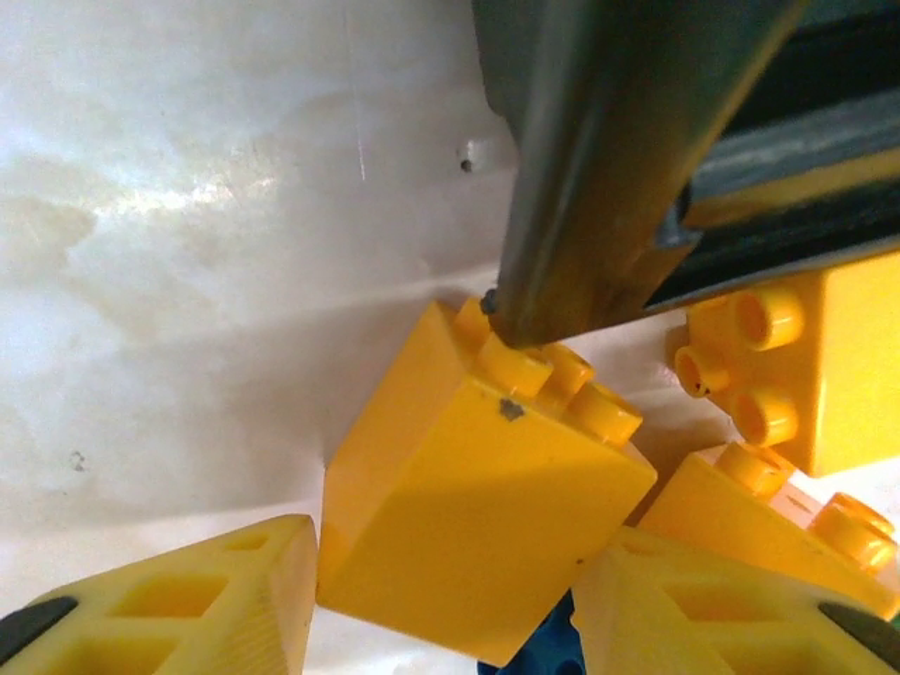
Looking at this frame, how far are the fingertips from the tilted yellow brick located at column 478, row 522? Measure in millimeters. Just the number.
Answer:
18
